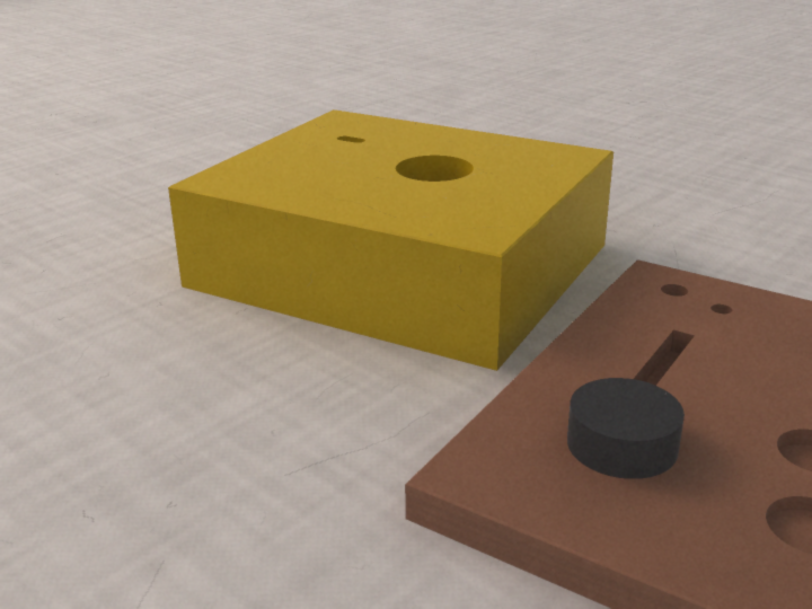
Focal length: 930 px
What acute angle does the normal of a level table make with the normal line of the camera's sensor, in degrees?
62
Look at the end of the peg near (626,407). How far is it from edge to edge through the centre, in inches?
0.9
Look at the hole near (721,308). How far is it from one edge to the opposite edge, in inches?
0.2
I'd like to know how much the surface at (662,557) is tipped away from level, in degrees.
0
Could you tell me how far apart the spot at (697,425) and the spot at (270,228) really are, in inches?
5.1
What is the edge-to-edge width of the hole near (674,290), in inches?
0.3
